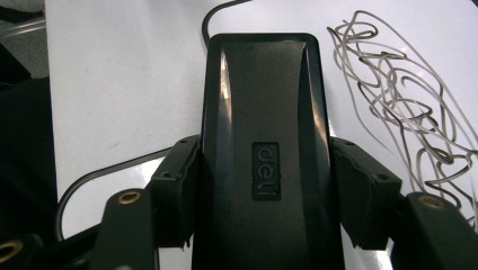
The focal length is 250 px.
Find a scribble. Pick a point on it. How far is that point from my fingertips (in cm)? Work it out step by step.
Where the fingertips would meet: pixel (257, 149), depth ≈ 11.2 cm
Scribble: pixel (404, 92), depth ≈ 12.7 cm
Ahead = object depth − fingertip depth = 12.7 − 11.2 = 1.5 cm
Right of the fingertips ≈ 7.8 cm
Down from the fingertips ≈ -2.9 cm
Distance = √(ahead² + right² + down²) = √(1.5² + 7.8² + (-2.9)²) = 8.5 cm
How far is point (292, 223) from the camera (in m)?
0.071
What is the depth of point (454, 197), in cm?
10.9
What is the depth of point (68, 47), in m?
0.152
